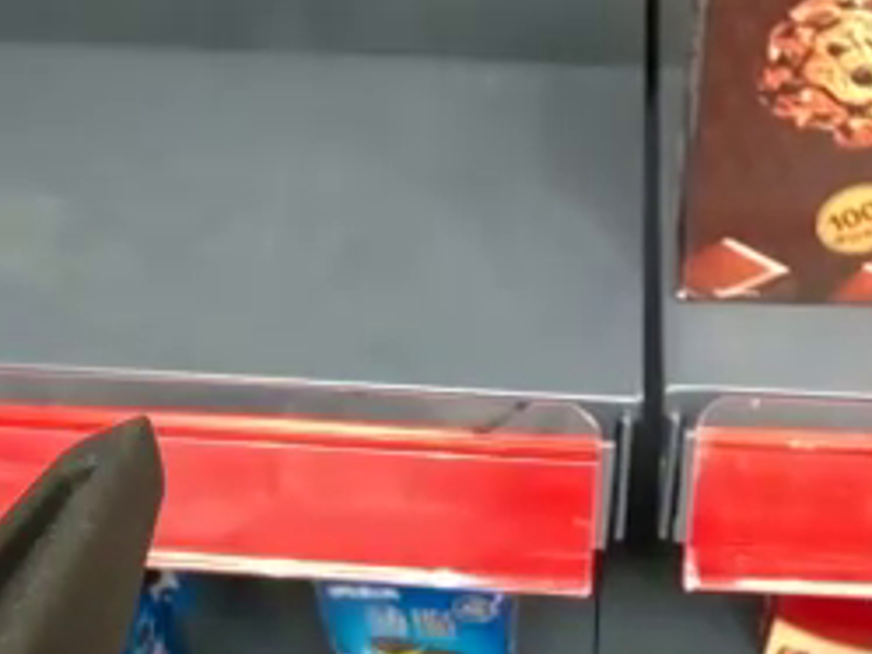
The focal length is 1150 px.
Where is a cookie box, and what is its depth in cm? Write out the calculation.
Location: (418, 638)
Edges: (335, 642), (510, 650)
Span in the image = sqrt((510 - 335)^2 + (650 - 642)^2) = 175 px
Actual span: about 9.8 cm
Depth = focal length * actual span / span in the image = 1150 * 9.8 / 175 = 64.4 cm
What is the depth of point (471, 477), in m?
0.283
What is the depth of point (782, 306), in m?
0.302
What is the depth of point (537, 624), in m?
0.732
